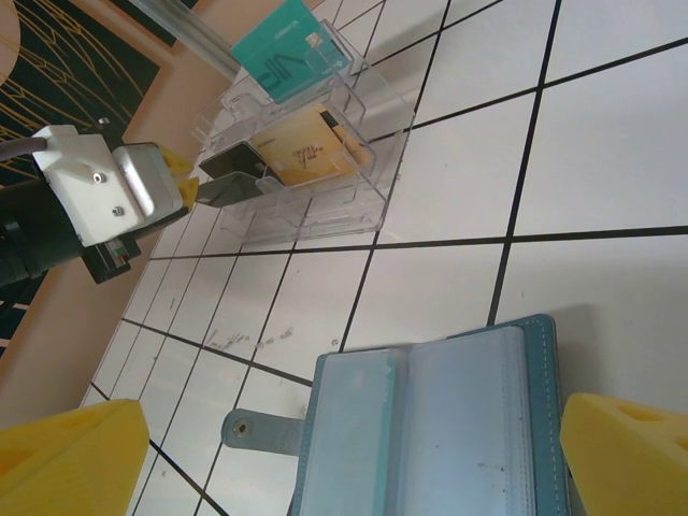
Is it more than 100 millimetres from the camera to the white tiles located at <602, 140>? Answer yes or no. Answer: Yes.
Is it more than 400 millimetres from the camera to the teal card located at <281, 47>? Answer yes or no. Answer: No.
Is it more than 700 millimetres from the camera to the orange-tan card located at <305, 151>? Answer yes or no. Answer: No.
